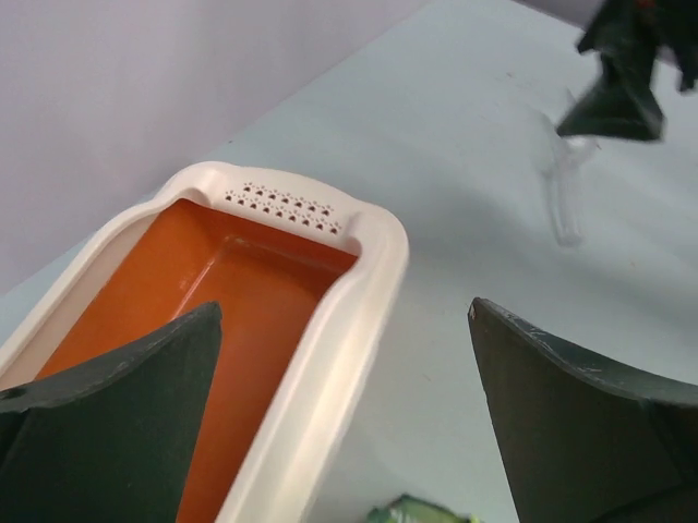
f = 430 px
Q1. What's the distance from my viewpoint to the spot at pixel <128, 58>, in centimeters? Leave out the unit.
A1. 47.8

Q2. Please tell me the depth of the spot at pixel <290, 269> as seen from the camera. (in centimeters) Leave out the unit.
A2. 53.3

Q3. the camera and the spot at pixel <526, 37> more than 40 cm apart? (Y/N)
A3. Y

Q4. Give me the depth of the spot at pixel <638, 272>. (in centimeters) Leave out the unit.
A4. 49.8

